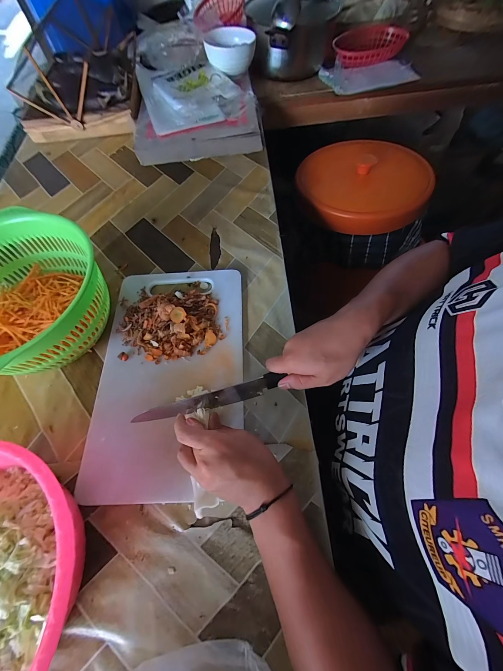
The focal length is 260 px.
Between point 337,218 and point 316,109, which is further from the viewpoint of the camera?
point 316,109

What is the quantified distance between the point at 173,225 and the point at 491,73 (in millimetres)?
1003

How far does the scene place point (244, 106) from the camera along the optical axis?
0.607 m

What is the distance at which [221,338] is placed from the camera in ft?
1.258

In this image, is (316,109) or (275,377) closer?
(275,377)

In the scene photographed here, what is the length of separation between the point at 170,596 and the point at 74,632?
3.83 inches

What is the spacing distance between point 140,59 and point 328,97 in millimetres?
498

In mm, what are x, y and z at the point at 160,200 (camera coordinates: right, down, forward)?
(-186, -276, 530)

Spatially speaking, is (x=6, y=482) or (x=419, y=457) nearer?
(x=419, y=457)

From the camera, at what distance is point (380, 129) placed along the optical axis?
0.904 m

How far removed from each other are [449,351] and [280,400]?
0.199m

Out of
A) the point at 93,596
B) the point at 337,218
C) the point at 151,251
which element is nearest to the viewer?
the point at 93,596

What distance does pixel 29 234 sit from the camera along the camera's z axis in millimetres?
366

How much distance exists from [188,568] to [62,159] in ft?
2.696

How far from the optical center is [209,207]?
0.525 metres

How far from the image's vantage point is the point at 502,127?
111.7cm

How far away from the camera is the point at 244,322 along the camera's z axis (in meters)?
0.404

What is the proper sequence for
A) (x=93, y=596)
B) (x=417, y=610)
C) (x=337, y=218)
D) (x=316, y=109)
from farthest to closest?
(x=316, y=109), (x=337, y=218), (x=93, y=596), (x=417, y=610)

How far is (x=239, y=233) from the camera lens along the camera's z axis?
48.4 centimetres

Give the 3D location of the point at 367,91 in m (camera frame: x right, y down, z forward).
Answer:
(0.307, -0.649, 0.689)

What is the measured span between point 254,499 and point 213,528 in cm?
8.3

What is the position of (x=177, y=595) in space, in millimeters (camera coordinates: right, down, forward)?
(-75, 264, 264)

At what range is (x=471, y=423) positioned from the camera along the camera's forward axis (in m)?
0.170
